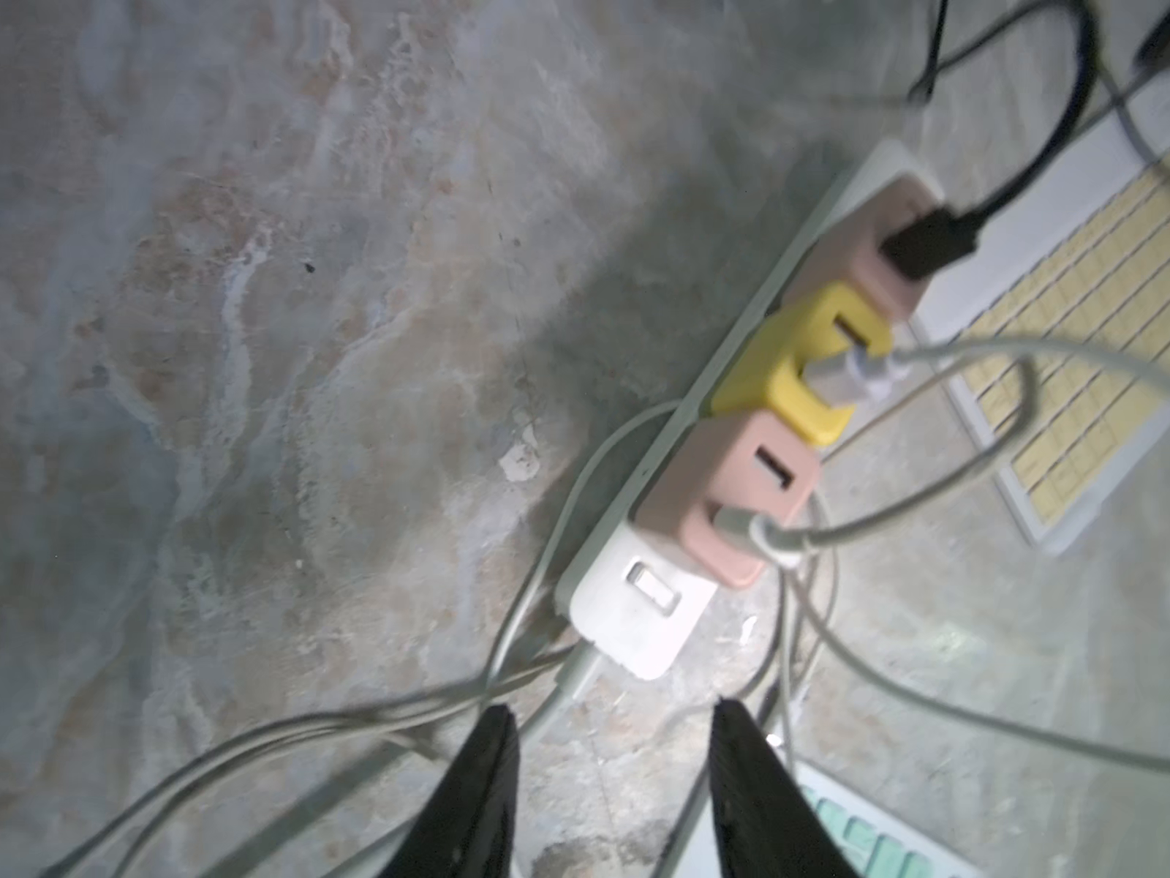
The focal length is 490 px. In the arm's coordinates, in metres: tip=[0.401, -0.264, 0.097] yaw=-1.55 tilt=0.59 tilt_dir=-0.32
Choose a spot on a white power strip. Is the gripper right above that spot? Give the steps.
White power strip: pixel (632, 607)
Going straight down, the gripper lands at: (557, 615)
Error right in the picture ≈ 0.020 m
Error up in the picture ≈ 0.008 m
Picture right, in the arm's axes = (cos(yaw), sin(yaw)) = (cos(-1.55), sin(-1.55)) = (0.021, -1.000)
Picture up, in the arm's axes = (-sin(yaw), cos(yaw)) = (1.000, 0.021)
Move = error right × picture right + error up × picture up = 0.020 × (0.021, -1.000) + 0.008 × (1.000, 0.021) = (0.008, -0.020) m
New position = tip + move = (0.401, -0.264) + (0.008, -0.020) = (0.409, -0.284) m
Distance to move = √(0.008² + (-0.020)²) = 0.022 m
Lined up (within 0.02 m)? 0.022 ≥ 0.02, so no
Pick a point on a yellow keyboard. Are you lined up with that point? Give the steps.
Yellow keyboard: pixel (1103, 318)
Going straight down, the gripper lands at: (557, 615)
Error right in the picture ≈ 0.287 m
Error up in the picture ≈ 0.126 m
Picture right, in the arm's axes = (cos(yaw), sin(yaw)) = (cos(-1.55), sin(-1.55)) = (0.021, -1.000)
Picture up, in the arm's axes = (-sin(yaw), cos(yaw)) = (1.000, 0.021)
Move = error right × picture right + error up × picture up = 0.287 × (0.021, -1.000) + 0.126 × (1.000, 0.021) = (0.132, -0.284) m
New position = tip + move = (0.401, -0.264) + (0.132, -0.284) = (0.533, -0.548) m
Distance to move = √(0.132² + (-0.284)²) = 0.313 m
Lined up (within 0.02 m)? 0.313 ≥ 0.02, so no
